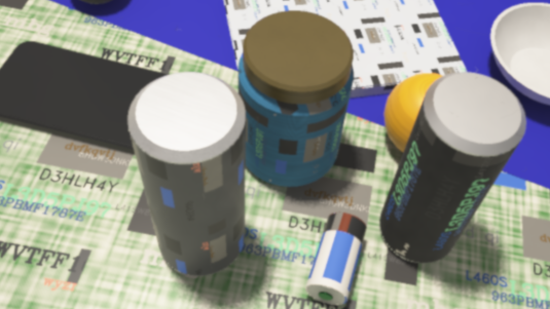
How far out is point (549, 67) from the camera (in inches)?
19.23

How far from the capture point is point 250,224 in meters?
0.41

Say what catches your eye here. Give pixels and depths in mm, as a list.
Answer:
- can [192, 168]: 279 mm

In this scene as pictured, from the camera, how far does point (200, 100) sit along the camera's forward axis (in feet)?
0.95

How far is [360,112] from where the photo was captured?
0.46 metres

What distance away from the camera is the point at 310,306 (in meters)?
0.38

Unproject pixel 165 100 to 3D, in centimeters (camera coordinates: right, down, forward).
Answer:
(-5.0, -2.5, 28.9)

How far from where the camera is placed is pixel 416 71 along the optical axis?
46.9cm

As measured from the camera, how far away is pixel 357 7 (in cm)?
50.6

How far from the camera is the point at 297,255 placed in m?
0.39
